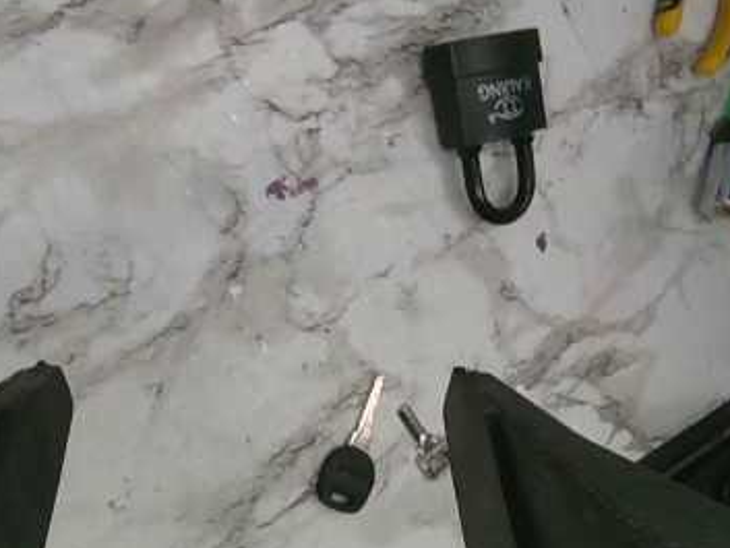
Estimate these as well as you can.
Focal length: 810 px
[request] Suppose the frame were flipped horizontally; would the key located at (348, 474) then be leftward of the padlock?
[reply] no
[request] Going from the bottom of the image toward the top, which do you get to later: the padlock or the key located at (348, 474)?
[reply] the padlock
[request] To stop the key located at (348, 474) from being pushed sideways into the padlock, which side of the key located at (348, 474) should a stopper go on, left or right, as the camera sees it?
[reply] right
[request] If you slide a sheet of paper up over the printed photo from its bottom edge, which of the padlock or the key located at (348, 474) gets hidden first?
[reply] the key
